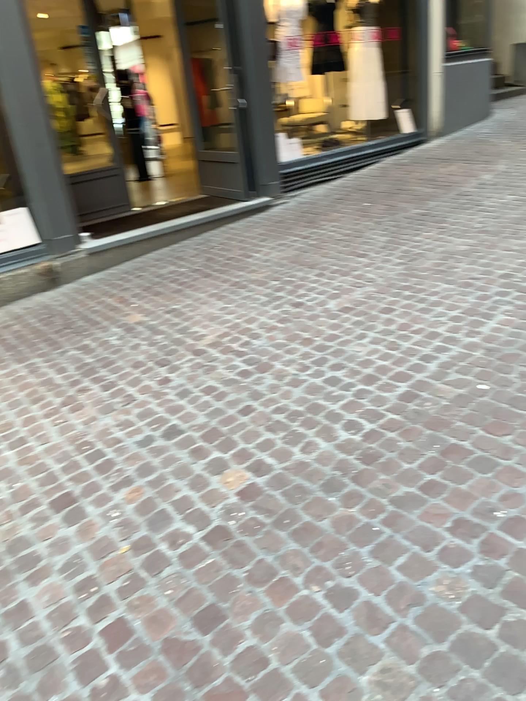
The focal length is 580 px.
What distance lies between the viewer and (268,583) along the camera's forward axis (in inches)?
71.3

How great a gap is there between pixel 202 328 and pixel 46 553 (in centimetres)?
184

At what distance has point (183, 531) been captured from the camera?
6.86 feet

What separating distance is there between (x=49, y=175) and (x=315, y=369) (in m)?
2.87

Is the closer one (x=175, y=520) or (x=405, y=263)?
(x=175, y=520)

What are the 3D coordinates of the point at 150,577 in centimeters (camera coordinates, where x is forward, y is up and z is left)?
(191, -77, 36)

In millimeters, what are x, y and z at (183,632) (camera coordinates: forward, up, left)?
(1696, -841, 227)

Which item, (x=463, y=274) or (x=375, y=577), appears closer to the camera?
(x=375, y=577)

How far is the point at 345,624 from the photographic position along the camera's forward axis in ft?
5.35

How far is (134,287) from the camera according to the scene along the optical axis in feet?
15.1

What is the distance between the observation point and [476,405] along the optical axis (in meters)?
2.44

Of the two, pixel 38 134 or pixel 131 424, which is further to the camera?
pixel 38 134

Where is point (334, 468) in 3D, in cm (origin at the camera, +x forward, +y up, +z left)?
(226, -48, -28)

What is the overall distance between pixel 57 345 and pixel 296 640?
2.78 m

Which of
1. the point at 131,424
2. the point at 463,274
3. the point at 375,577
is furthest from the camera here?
the point at 463,274

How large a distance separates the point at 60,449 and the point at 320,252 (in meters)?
2.63

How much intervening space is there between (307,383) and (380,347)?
475 mm

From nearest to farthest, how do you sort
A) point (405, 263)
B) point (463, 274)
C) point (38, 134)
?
point (463, 274) < point (405, 263) < point (38, 134)

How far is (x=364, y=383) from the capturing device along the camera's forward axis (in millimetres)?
2766

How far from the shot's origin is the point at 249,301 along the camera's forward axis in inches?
156

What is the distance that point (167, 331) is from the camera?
3.74 meters

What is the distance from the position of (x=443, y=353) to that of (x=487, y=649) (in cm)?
160

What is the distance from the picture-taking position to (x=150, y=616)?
5.81ft
